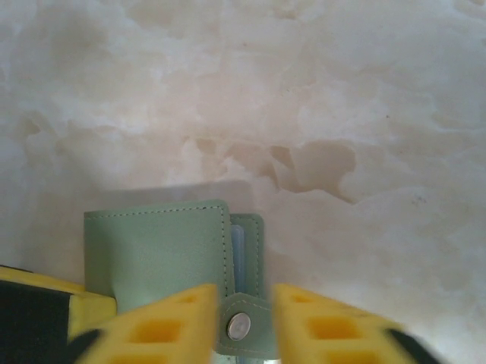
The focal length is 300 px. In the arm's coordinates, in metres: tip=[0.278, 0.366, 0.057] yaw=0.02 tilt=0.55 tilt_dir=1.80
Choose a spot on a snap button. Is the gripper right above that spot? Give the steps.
Snap button: pixel (240, 322)
Spot straight below the gripper: (255, 272)
Error right in the image ≈ -0.004 m
Error up in the image ≈ -0.014 m
Image right, in the arm's axes = (cos(yaw), sin(yaw)) = (cos(0.02), sin(0.02)) = (1.000, 0.020)
Image up, in the arm's axes = (-sin(yaw), cos(yaw)) = (-0.020, 1.000)
Move = error right * image right + error up * image up = -0.004 * (1.000, 0.020) + (-0.014) * (-0.020, 1.000) = (-0.004, -0.014) m
New position = tip + move = (0.278, 0.366) + (-0.004, -0.014) = (0.274, 0.352) m
Distance to move = sqrt((-0.004)^2 + (-0.014)^2) = 0.015 m
Lined up (within 0.02 m)? 0.015 < 0.02, so yes
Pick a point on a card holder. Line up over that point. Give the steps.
Card holder: pixel (147, 253)
Spot straight below the gripper: (255, 272)
Error right in the image ≈ -0.047 m
Error up in the image ≈ 0.009 m
Image right, in the arm's axes = (cos(yaw), sin(yaw)) = (cos(0.02), sin(0.02)) = (1.000, 0.020)
Image up, in the arm's axes = (-sin(yaw), cos(yaw)) = (-0.020, 1.000)
Move = error right * image right + error up * image up = -0.047 * (1.000, 0.020) + 0.009 * (-0.020, 1.000) = (-0.047, 0.008) m
New position = tip + move = (0.278, 0.366) + (-0.047, 0.008) = (0.231, 0.374) m
Distance to move = sqrt((-0.047)^2 + 0.008^2) = 0.048 m
Already lined up (within 0.02 m)? 0.048 >= 0.02, so no
